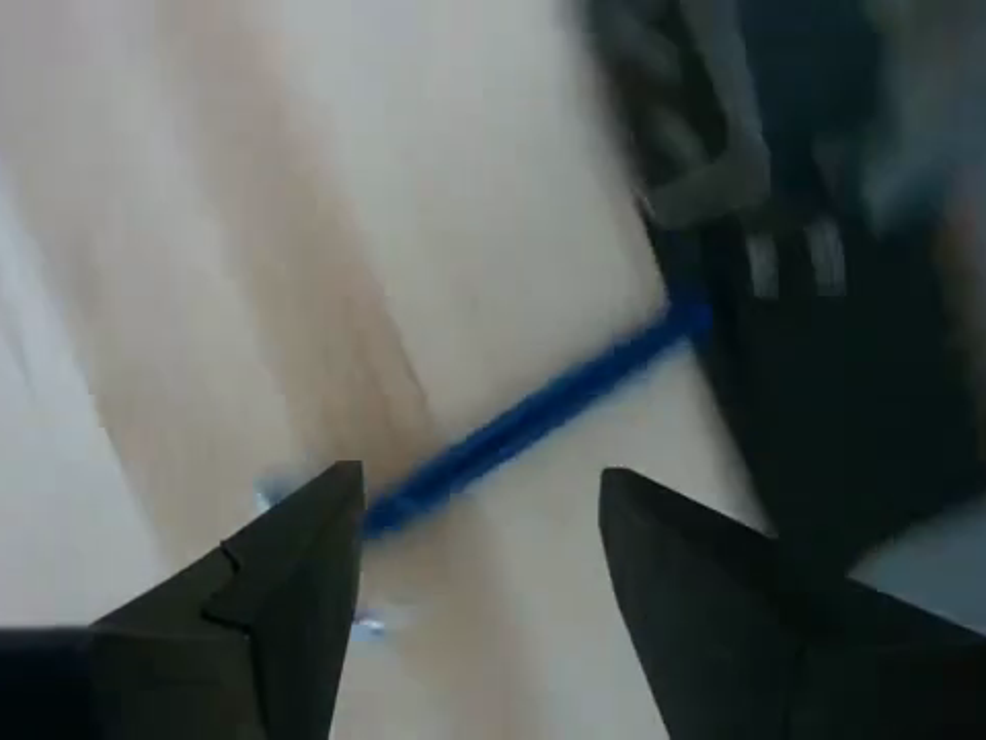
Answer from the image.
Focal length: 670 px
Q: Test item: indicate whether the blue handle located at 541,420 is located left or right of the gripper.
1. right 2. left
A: 1.
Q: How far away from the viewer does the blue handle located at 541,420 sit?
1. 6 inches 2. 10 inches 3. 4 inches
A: 1.
